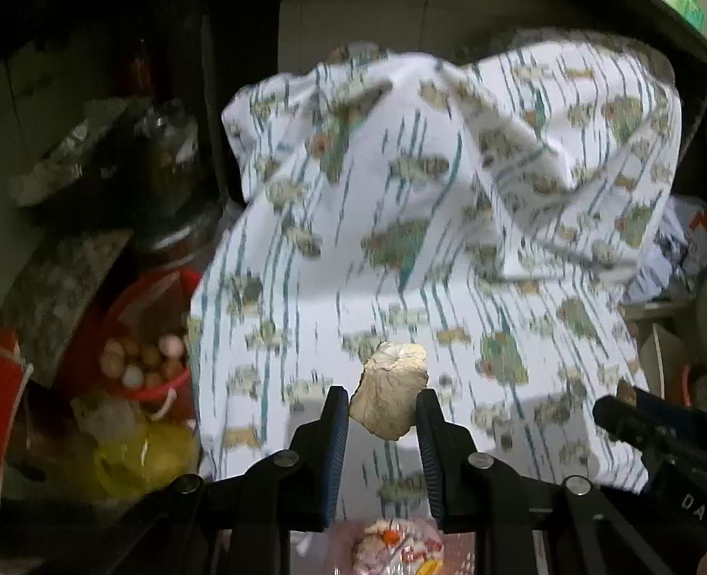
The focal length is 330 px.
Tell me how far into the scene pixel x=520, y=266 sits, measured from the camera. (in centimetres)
About 39.5 centimetres.

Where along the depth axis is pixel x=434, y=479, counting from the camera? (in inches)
About 2.9 inches.

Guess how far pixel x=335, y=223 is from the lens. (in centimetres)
About 29.5 centimetres.

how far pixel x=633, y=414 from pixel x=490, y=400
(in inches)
About 8.0 inches.

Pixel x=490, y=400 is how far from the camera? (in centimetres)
About 30.9 centimetres.

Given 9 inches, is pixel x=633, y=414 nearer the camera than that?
Yes.

